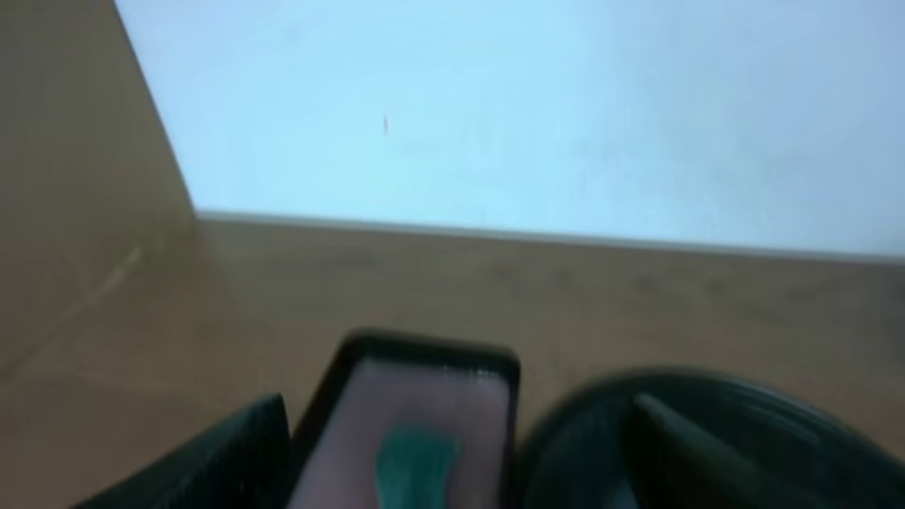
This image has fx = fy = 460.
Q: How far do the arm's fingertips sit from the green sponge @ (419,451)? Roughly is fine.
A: 32 centimetres.
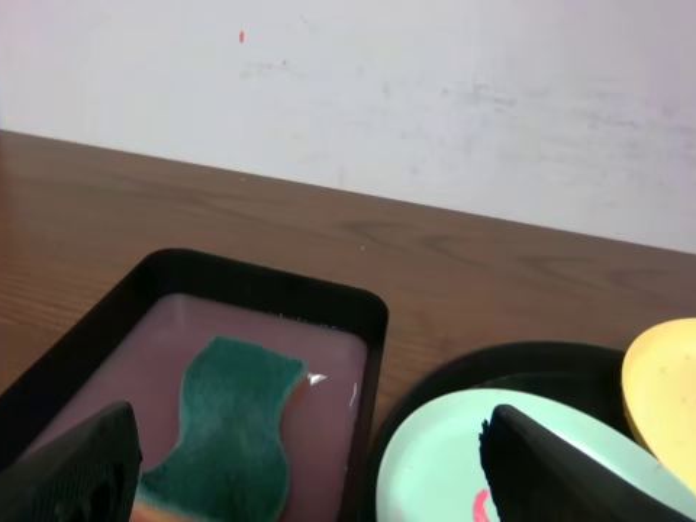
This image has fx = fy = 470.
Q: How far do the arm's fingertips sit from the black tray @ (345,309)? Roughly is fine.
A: 27 centimetres.
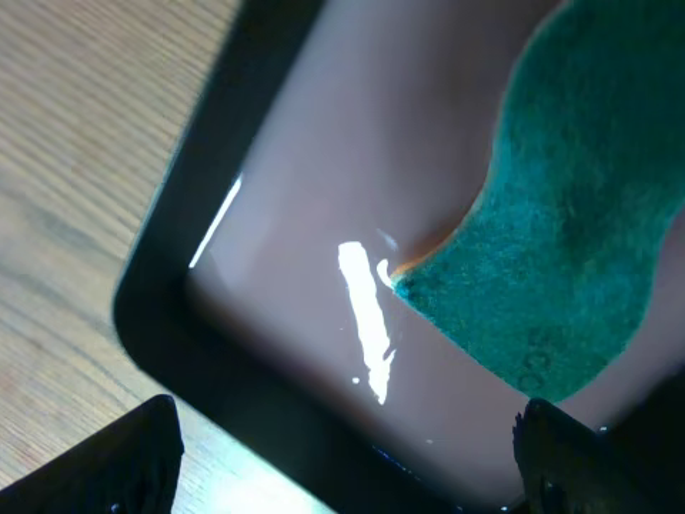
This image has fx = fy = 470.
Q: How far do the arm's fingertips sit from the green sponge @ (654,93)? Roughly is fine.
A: 11 centimetres.
